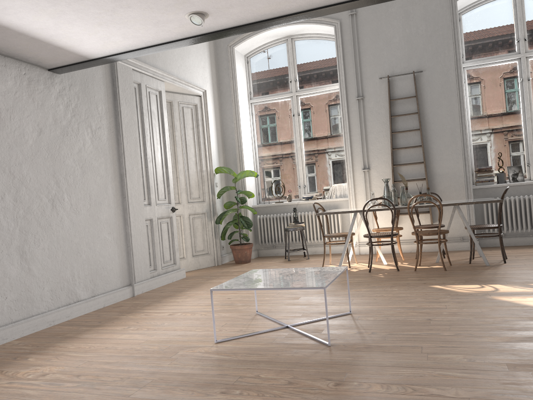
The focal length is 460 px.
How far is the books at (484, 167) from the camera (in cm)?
718.5
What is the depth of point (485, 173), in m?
7.163
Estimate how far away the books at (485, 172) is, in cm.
717.6
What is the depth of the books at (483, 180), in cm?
716.8
